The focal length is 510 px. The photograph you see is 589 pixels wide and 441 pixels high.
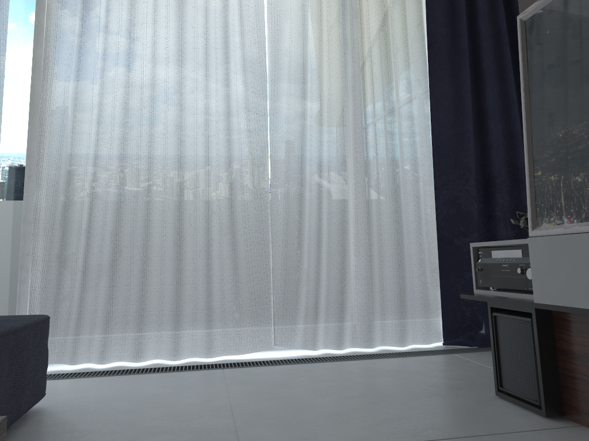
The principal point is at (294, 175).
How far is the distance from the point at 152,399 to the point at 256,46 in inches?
69.9

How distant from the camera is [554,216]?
1408mm

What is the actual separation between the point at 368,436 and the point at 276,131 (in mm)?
1637

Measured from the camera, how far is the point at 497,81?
293 centimetres

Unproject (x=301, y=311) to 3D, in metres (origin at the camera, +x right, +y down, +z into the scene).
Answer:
(0.04, 0.68, 2.52)

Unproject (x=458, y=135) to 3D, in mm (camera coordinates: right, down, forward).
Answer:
(906, -219, 2813)

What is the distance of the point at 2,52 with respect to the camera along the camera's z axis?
2.51m

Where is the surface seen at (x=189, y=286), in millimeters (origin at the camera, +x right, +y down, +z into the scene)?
(-507, 540, 2453)

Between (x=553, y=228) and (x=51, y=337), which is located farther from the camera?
(x=51, y=337)

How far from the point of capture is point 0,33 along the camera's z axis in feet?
8.28

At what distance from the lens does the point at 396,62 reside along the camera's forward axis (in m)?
2.89

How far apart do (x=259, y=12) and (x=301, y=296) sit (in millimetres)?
1511

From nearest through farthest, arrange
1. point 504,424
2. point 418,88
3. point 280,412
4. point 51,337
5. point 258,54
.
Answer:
point 504,424 < point 280,412 < point 51,337 < point 258,54 < point 418,88

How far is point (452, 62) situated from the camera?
9.53 feet

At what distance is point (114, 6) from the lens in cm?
263

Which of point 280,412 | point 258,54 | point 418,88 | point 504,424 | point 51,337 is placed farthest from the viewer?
point 418,88

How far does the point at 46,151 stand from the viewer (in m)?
2.43

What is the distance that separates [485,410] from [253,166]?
60.1 inches

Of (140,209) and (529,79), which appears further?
(140,209)

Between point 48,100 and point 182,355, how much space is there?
4.54 ft

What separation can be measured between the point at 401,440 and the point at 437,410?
289mm

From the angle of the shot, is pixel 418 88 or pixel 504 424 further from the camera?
pixel 418 88

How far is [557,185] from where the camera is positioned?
4.61 feet
